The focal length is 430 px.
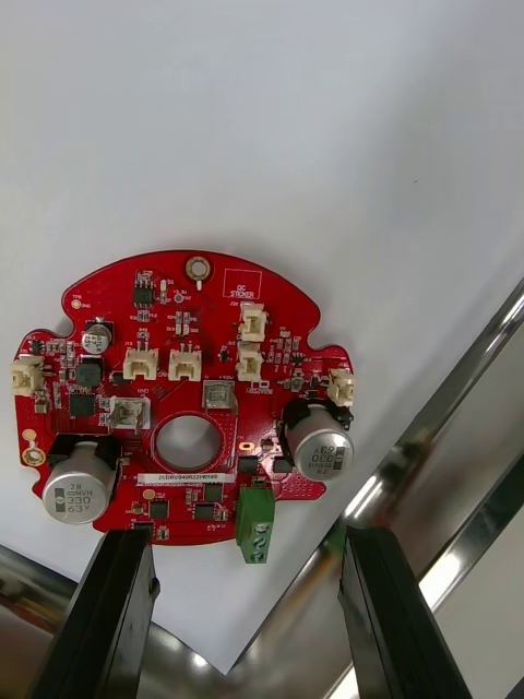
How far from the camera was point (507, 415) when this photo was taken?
4.59 inches

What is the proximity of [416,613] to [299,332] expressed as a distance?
6.6cm

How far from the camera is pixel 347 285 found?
126 mm

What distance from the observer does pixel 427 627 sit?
0.073 metres

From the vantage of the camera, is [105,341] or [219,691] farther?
[219,691]

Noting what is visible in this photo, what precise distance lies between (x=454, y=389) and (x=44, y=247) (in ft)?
0.413

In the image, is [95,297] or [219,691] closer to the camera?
[95,297]

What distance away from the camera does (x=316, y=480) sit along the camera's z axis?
109 millimetres

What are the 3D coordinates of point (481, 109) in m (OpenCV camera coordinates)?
(0.067, -0.066, 0.122)

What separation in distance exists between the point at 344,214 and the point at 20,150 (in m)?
0.088

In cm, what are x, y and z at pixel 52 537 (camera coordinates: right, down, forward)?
(-6.0, 6.0, 12.8)

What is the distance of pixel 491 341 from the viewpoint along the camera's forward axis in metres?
0.132

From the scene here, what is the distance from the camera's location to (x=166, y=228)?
0.117 meters

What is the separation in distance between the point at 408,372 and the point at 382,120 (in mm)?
74

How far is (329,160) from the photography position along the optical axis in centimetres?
11.9

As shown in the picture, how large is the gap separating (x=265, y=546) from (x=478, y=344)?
88mm

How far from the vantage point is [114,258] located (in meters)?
0.117

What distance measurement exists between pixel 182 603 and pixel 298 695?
0.139 ft

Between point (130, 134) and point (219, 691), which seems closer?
point (130, 134)

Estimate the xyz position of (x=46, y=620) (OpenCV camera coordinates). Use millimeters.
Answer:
(-60, 83, 124)

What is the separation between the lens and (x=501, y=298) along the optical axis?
0.133 m
